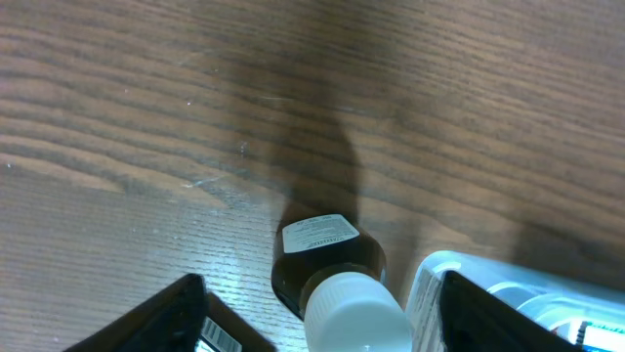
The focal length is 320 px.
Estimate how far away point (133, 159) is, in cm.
18.2
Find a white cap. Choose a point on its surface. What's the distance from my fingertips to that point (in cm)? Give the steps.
Where the fingertips would meet: at (311, 289), depth: about 9.5 cm
White cap: at (354, 317), depth: about 8.6 cm
Ahead = object depth - fingertip depth = 8.6 - 9.5 = -0.9 cm
Right of the fingertips: about 1.2 cm
Down from the fingertips: about 0.5 cm
Distance = sqrt(ahead^2 + right^2 + down^2) = sqrt((-0.9)^2 + 1.2^2 + 0.5^2) = 1.6 cm
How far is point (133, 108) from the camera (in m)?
0.180
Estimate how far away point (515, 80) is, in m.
0.207
